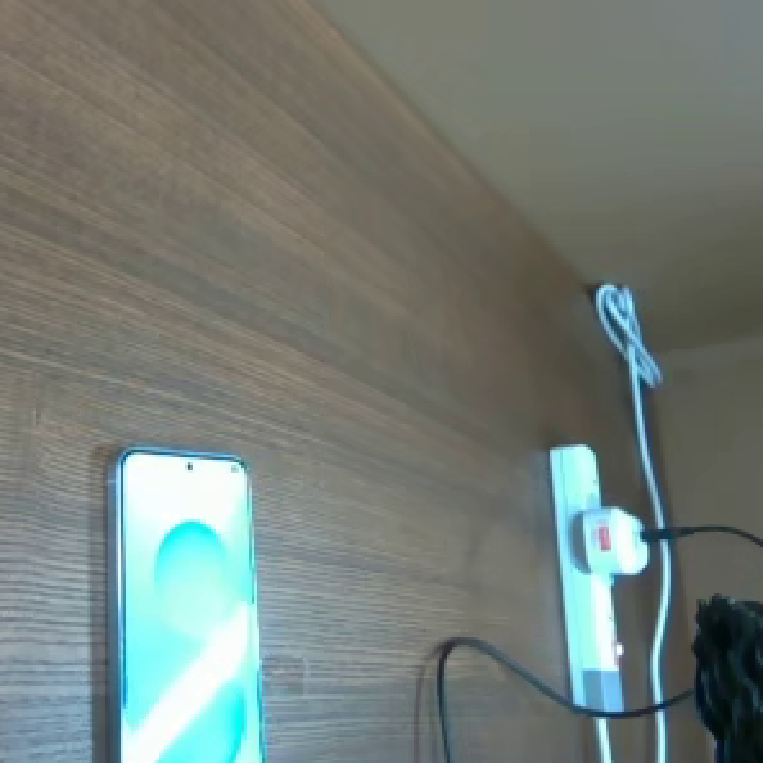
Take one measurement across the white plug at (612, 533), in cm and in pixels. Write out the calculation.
Real size ≈ 5.1 cm
Edge pixels: (609, 506), (617, 575)
Apparent size = sqrt((617 - 609)^2 + (575 - 506)^2) = 69 px
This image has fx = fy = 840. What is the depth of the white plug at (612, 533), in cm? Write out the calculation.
Distance = focal length * real size / apparent size = 840 * 5.1 / 69 = 62.1 cm
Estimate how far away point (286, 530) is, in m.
0.374
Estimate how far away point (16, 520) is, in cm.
26.1
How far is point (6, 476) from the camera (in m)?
0.262
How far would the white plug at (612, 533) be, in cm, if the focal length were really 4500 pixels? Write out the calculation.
Distance = focal length * real size / apparent size = 4500 * 5.1 / 69 = 332.6 cm
